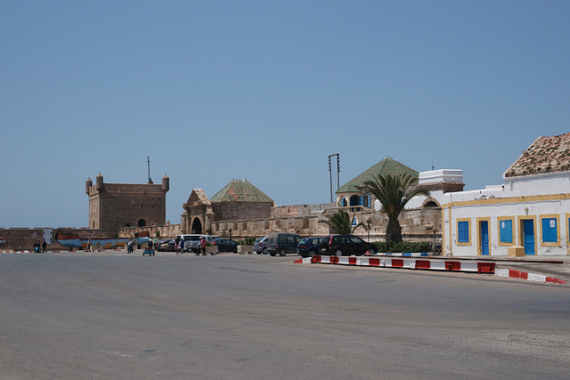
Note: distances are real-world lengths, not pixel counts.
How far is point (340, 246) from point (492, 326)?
24.0m

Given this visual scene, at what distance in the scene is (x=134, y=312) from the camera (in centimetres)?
1141

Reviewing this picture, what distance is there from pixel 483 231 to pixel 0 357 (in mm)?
28094

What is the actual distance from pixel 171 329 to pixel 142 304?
3714 millimetres

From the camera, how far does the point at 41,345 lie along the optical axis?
26.2 feet

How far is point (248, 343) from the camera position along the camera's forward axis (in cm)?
809

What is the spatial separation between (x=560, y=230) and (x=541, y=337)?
859 inches

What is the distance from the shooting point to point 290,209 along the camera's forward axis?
6712cm

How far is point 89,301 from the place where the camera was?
1348 cm

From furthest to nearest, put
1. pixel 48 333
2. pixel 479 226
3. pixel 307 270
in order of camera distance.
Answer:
1. pixel 479 226
2. pixel 307 270
3. pixel 48 333

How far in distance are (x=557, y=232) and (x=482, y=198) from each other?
595cm

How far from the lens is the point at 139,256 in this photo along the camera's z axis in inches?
1770

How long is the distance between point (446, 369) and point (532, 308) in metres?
6.07

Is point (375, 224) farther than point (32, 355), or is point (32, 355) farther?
point (375, 224)

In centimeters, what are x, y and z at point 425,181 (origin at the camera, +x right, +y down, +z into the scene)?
(1085, -62, 4594)

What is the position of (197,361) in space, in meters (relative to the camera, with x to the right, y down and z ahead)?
(-1.02, 2.00, 6.91)

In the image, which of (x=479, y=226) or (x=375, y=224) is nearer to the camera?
(x=479, y=226)

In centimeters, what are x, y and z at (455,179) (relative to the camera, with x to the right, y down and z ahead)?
(1292, -81, 4500)

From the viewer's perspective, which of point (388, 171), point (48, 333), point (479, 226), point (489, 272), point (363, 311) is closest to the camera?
point (48, 333)

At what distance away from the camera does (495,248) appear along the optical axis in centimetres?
3078

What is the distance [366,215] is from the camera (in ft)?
146

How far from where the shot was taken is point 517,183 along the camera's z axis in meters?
31.7
